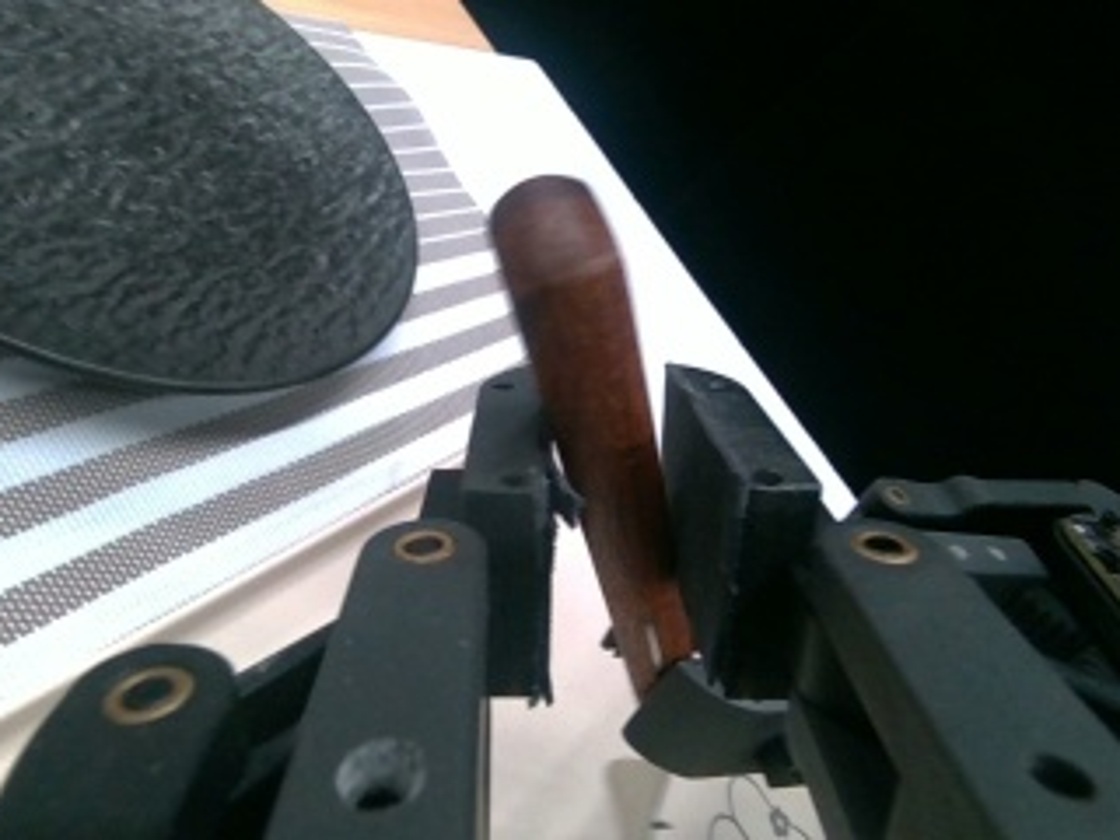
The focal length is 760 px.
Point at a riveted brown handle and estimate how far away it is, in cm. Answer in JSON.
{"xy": [551, 236], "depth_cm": 7.9}
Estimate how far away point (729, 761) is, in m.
0.116
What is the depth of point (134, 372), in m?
0.194
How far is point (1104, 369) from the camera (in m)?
0.884
